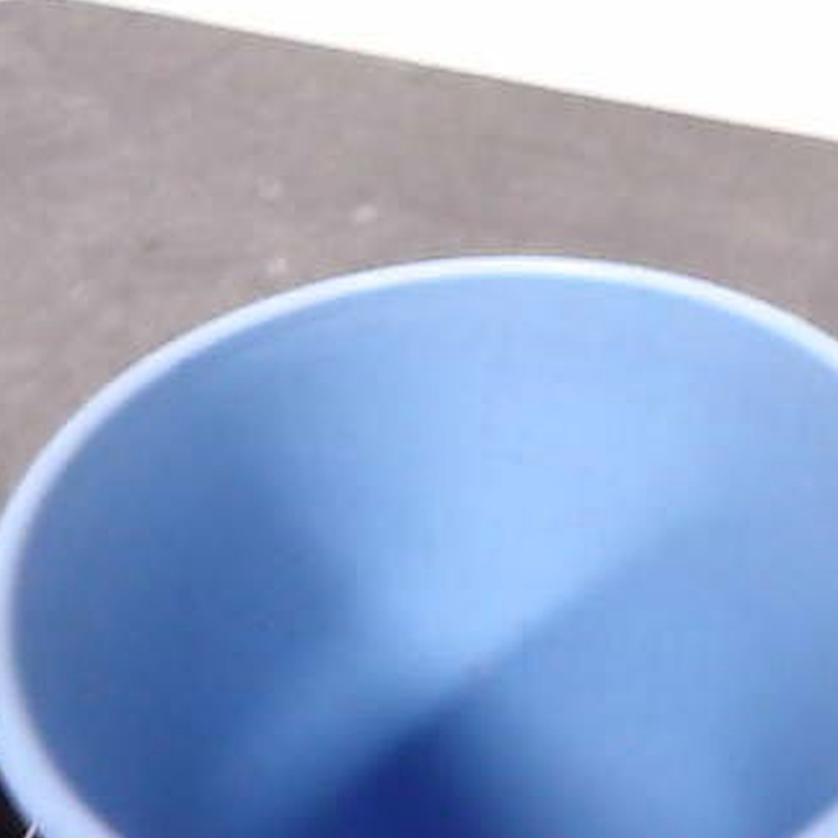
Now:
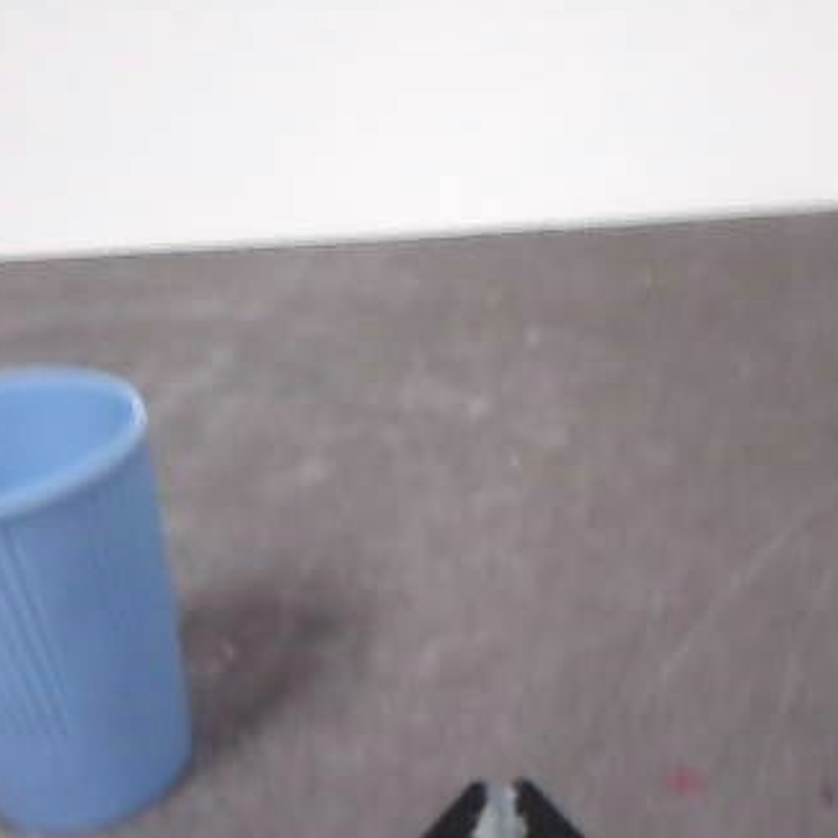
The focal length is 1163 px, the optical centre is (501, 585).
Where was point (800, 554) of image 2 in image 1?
out of view
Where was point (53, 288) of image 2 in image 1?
[602, 152]
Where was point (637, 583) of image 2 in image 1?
out of view
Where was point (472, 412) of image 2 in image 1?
out of view
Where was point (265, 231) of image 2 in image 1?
[825, 125]
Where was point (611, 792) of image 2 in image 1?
out of view
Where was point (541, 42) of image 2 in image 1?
out of view
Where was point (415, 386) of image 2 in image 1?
out of view
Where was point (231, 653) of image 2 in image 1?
out of view
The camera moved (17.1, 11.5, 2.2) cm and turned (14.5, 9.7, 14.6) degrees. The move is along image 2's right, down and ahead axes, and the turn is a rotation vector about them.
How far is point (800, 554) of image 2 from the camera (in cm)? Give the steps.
Same point in image 1: out of view, so can't triangulate
Depth by eye ≈ 39.2 cm
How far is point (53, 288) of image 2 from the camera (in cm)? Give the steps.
Same point in image 1: (602, 152)
Lens distortion: small
Corrected for the turn = (602, 152) rotated by (-14.5, -9.7, -14.6) degrees = (335, 474)
Parallax in x = 335 - 53 = 282 px
Pixels from centre = 335 - 501 = -166 px
Depth = (focal length * move right - pixels from centre * move ahead) / parallax = (1163 * 17.1 - (-166) * 2.2) / 282 = (19887.3 - (-365.2)) / 282 = 20252.5 / 282 = 71.8 cm
